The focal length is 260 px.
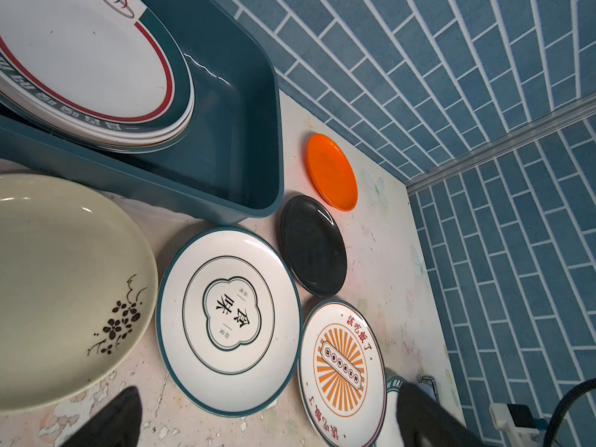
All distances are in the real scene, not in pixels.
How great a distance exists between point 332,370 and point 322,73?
49.2 cm

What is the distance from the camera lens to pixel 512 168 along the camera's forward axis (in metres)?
0.779

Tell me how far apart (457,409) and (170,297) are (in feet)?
2.397

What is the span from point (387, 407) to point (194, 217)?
428 millimetres

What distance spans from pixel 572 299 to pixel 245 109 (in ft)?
2.581

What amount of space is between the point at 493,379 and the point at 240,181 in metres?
0.778

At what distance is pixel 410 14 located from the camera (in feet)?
1.539

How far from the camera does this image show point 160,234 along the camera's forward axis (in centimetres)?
25.2

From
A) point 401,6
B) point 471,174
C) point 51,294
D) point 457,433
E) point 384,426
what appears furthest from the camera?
point 471,174

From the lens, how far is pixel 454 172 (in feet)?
2.839

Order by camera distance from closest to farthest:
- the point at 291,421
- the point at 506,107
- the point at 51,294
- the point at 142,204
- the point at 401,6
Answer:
the point at 51,294 < the point at 142,204 < the point at 291,421 < the point at 401,6 < the point at 506,107

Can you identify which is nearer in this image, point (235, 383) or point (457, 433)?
point (457, 433)

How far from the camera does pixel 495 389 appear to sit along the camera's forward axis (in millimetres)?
678

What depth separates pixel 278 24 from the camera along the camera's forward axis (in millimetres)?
444

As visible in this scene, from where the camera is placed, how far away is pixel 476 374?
71.1 cm

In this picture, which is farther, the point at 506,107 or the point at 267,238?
the point at 506,107

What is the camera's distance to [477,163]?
0.833 meters

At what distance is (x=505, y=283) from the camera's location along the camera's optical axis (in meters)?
0.724

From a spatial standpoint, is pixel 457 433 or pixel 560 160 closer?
pixel 457 433

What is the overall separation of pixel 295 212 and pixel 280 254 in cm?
6.6

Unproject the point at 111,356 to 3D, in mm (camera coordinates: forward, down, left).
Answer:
(178, 95, 143)

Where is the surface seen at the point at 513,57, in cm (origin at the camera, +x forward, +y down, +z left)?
(57.4, -29.0, -39.9)

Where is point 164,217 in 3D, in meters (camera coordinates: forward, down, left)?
(0.260, -0.005, 0.142)
